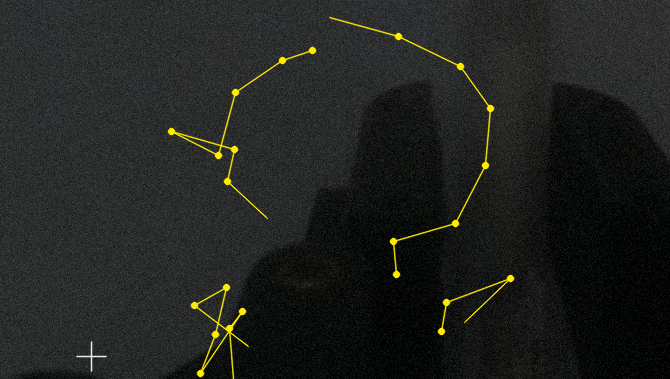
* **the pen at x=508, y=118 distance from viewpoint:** 9.2 cm.
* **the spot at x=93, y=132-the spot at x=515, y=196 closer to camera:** The spot at x=515, y=196.
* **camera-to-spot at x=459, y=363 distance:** 9.2 cm.
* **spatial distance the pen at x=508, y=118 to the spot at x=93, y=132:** 6.1 cm.
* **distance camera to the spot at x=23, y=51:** 11.8 cm.
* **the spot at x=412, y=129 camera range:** 8.7 cm.
